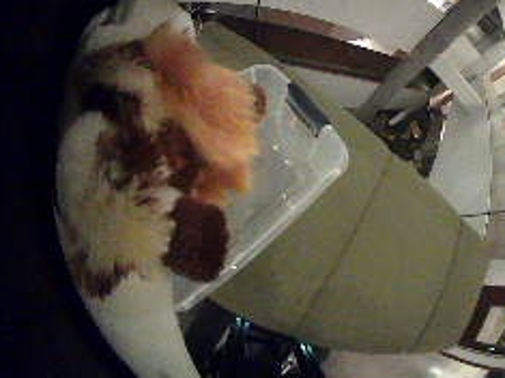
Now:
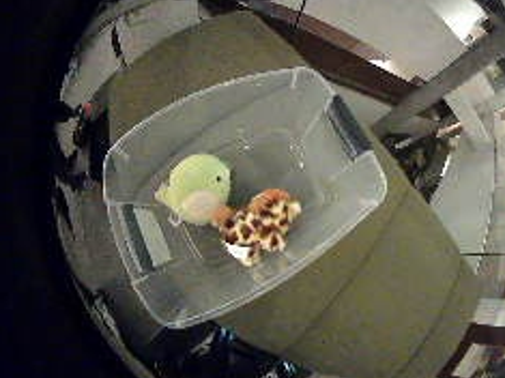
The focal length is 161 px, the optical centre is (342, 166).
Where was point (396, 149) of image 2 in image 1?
[391, 123]
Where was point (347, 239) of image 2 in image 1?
[333, 213]
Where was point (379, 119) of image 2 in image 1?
[367, 97]
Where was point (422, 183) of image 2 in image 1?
[422, 154]
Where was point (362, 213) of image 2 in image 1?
[326, 181]
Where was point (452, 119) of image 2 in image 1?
[441, 87]
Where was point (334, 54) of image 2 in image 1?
[310, 42]
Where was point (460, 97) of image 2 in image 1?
[445, 64]
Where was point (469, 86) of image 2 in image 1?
[453, 52]
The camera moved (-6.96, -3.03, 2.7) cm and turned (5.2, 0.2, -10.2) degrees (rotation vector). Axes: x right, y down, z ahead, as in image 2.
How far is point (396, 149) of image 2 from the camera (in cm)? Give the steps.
Same point in image 1: (391, 123)
Lens distortion: small
Corrected for the turn = (391, 123) rotated by (-5.2, -0.2, 10.2) degrees = (395, 147)
Shift in y = 147 - 149 = -2 px, too small to triangulate
Depth ≈ 604.5 cm
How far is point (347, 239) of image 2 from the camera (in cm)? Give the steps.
Same point in image 1: (333, 213)
Lens distortion: small
Corrected for the turn = (333, 213) rotated by (-5.2, -0.2, 10.2) degrees = (322, 227)
Shift in x = 322 - 347 = -25 px
Pixels from centre = 322 - 342 = -20 px
Depth = (focal length * move right - pixels from centre * move ahead) / shift = (161 * (-6.96) - (-20) * 2.7) / (-25) = (-1120.56 - (-54)) / (-25) = -1066.56 / (-25) = 42.7 cm
